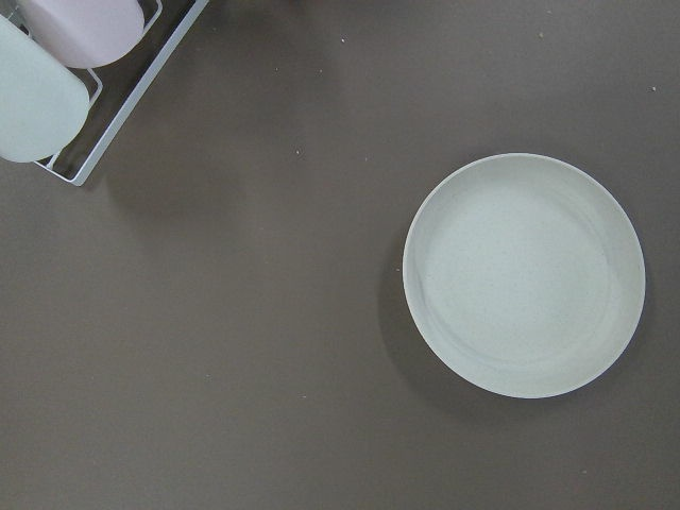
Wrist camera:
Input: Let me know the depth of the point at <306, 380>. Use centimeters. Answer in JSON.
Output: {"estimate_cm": 41.0}
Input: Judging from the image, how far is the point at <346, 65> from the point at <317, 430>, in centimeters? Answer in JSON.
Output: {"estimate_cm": 31.7}
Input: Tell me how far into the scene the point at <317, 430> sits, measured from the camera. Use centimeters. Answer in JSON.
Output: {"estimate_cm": 40.5}
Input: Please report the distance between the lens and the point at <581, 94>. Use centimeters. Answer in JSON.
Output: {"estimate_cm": 44.5}
